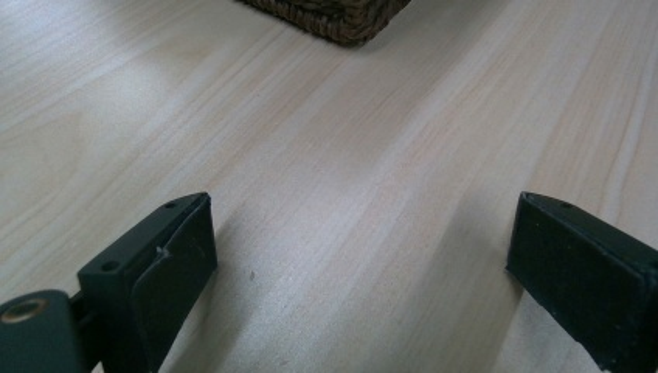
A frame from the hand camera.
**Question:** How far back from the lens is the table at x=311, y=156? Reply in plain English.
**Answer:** From the viewpoint of this photo, the table at x=311, y=156 is 0.132 m away.

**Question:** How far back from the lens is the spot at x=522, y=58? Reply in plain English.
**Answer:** From the viewpoint of this photo, the spot at x=522, y=58 is 0.164 m away.

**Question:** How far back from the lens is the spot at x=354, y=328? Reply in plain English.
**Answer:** From the viewpoint of this photo, the spot at x=354, y=328 is 0.102 m away.

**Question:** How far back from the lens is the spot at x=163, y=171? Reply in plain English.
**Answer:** From the viewpoint of this photo, the spot at x=163, y=171 is 0.126 m away.

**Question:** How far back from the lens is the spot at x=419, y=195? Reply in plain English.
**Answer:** From the viewpoint of this photo, the spot at x=419, y=195 is 0.125 m away.

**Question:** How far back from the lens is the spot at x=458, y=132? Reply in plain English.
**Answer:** From the viewpoint of this photo, the spot at x=458, y=132 is 0.140 m away.

